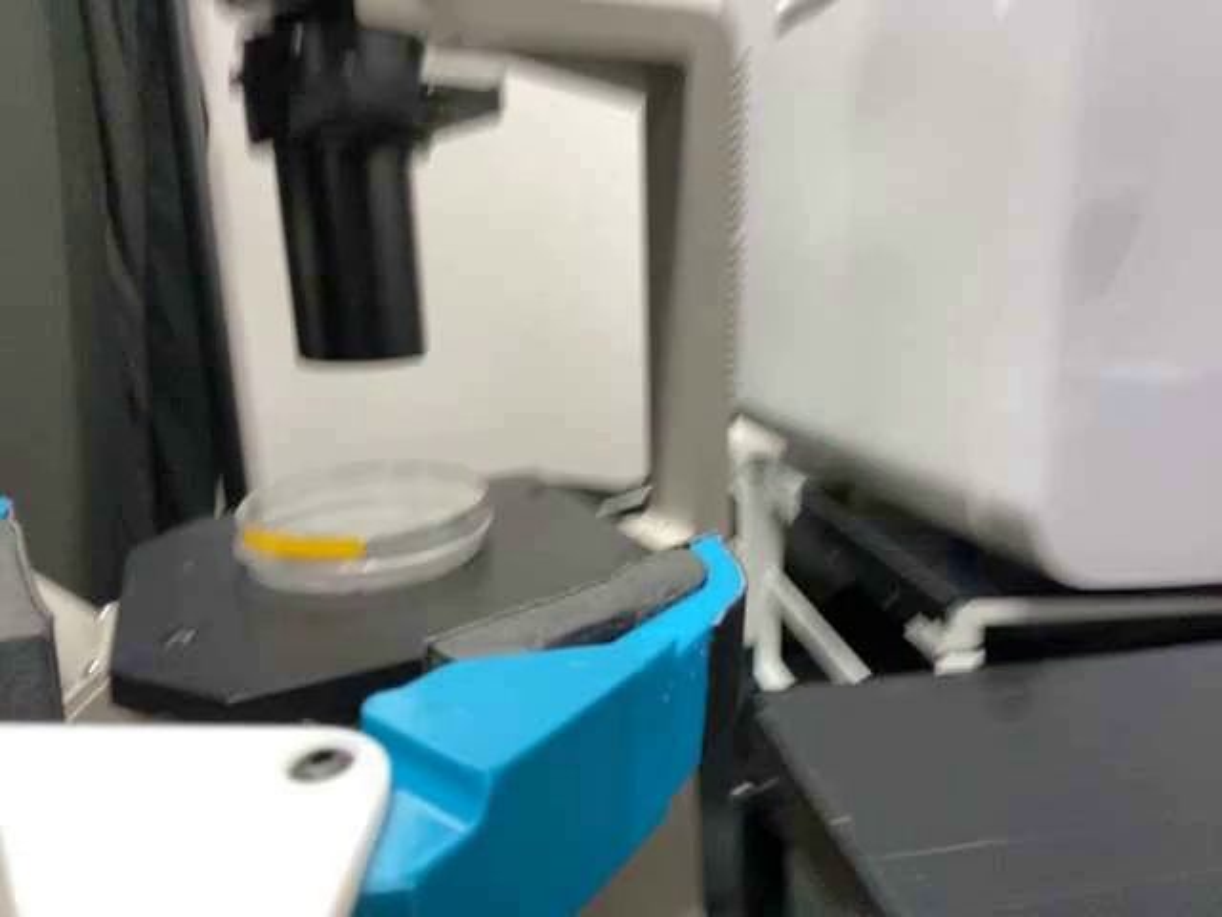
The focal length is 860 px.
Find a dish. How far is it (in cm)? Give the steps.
Position in the image: (392, 535)
Endpoints: (235, 528), (487, 528)
Span in pixels = 487 - 235 = 252 px
Actual span: about 9.0 cm
Distance from the camera = focal length * actual span / span in pixels = 860 * 9.0 / 252 = 30.7 cm
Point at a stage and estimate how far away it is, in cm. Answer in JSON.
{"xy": [230, 640], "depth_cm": 26.3}
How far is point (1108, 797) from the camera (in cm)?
21.1
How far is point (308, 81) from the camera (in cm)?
25.4
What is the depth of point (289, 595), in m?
0.29
